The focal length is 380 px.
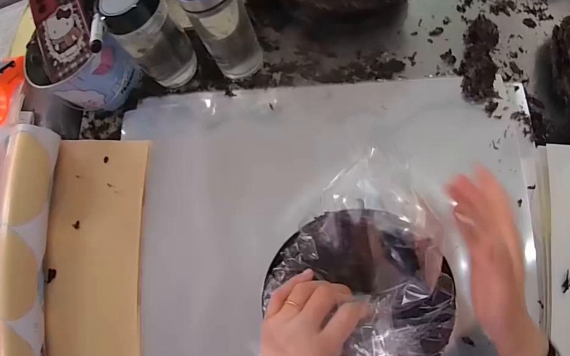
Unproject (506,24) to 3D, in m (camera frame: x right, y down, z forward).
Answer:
(0.336, -0.236, 0.467)

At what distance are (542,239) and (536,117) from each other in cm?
17.2

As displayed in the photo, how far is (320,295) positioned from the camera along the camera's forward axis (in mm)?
304

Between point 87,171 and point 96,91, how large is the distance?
11.3 cm

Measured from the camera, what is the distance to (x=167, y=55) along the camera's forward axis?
44.1cm

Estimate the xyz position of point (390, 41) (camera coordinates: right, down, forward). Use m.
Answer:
(0.146, -0.193, 0.487)

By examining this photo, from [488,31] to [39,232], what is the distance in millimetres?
695

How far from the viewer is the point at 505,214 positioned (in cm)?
28.8

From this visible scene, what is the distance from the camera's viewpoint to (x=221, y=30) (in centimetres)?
40.3

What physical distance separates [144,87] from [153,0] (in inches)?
7.08

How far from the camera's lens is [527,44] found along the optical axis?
1.488 ft

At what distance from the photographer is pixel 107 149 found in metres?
0.488

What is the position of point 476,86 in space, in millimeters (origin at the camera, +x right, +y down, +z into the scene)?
(248, -120, 433)

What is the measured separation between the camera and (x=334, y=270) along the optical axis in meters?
0.331

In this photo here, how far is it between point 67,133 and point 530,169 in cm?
67.6

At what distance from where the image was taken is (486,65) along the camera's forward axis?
43.8cm

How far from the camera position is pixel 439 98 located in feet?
1.476

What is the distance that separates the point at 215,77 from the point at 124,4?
18.8 centimetres
